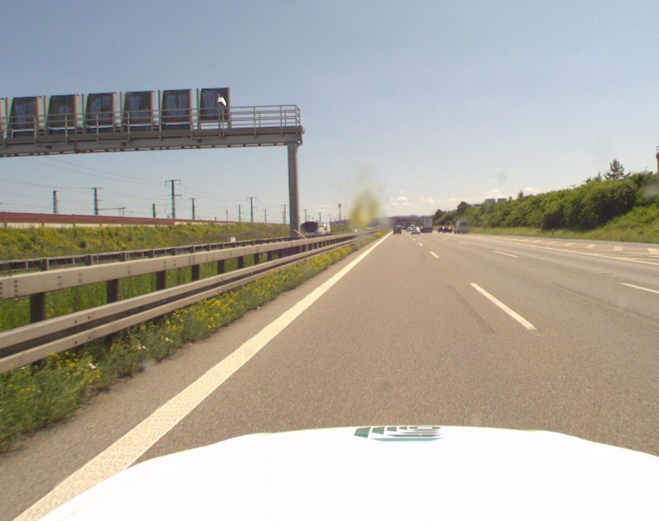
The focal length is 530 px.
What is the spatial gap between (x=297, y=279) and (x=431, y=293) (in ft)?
12.7

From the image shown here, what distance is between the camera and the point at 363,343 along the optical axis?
690cm

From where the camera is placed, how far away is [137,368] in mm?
6012

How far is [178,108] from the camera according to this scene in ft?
87.4

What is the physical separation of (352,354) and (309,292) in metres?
6.08

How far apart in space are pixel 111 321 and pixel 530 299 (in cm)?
740

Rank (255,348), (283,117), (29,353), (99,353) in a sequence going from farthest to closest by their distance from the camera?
(283,117), (255,348), (99,353), (29,353)

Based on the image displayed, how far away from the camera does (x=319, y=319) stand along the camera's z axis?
8782 millimetres

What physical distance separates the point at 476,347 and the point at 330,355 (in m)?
1.77

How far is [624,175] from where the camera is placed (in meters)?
65.3

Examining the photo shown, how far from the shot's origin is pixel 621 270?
15494mm

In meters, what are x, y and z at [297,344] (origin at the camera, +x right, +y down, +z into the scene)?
(-0.37, 1.06, 6.98)

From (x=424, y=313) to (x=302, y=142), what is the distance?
17107 mm

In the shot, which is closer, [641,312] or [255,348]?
[255,348]

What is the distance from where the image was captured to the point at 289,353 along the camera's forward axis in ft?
21.6

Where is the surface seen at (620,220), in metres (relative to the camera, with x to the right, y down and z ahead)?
(30.73, -4.12, 52.19)

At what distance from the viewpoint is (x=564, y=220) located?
222 ft

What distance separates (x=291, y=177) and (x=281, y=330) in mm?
17677

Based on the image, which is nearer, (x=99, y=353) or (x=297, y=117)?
(x=99, y=353)

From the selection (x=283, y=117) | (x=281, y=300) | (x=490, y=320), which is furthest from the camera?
(x=283, y=117)

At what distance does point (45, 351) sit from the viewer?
16.4 feet

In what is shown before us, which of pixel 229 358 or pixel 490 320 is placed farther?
pixel 490 320

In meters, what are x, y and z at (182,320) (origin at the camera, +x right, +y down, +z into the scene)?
(-1.94, 0.78, 7.50)
